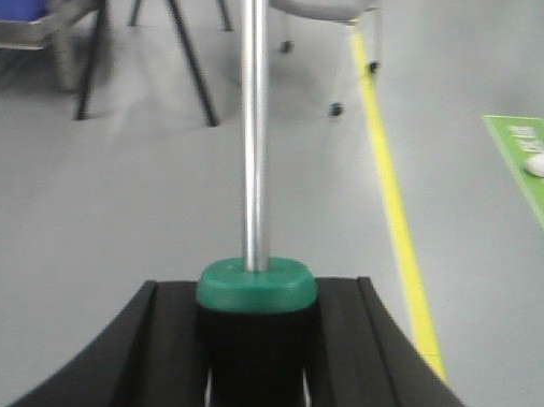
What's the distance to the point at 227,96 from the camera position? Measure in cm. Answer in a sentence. Seen from the camera, the point at 227,96 lies at a depth of 237.6 cm.
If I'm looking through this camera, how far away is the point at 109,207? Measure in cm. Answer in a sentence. From where the picture was taken, the point at 109,207 is about 173.8 cm away.
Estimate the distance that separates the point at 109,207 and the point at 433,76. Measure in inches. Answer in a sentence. The actual distance between the point at 109,207 and the point at 433,76 is close to 68.2 in.
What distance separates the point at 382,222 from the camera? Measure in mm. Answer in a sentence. The camera sees the point at 382,222 at a depth of 1755 mm.
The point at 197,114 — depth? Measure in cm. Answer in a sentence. The estimated depth of the point at 197,114 from the camera is 224.2 cm.
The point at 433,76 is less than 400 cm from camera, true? yes
